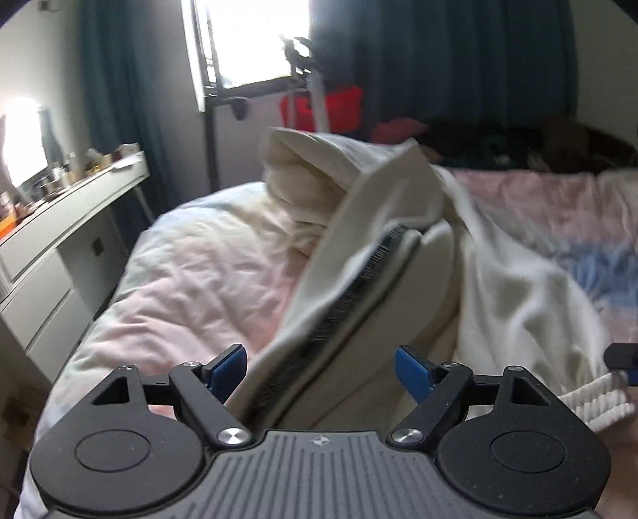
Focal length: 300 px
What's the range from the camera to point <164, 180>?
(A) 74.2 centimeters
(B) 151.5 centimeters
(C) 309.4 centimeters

(B)

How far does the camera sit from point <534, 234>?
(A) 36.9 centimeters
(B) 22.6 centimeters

(A)

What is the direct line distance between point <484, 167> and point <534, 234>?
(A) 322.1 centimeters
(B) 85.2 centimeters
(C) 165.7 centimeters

(B)

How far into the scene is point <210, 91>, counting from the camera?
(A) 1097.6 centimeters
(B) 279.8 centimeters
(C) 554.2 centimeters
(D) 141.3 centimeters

(D)

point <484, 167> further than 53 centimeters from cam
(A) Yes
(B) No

(A)

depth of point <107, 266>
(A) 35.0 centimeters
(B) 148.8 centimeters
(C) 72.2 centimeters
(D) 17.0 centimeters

(B)

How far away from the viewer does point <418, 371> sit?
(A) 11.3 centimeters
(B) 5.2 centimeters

(A)

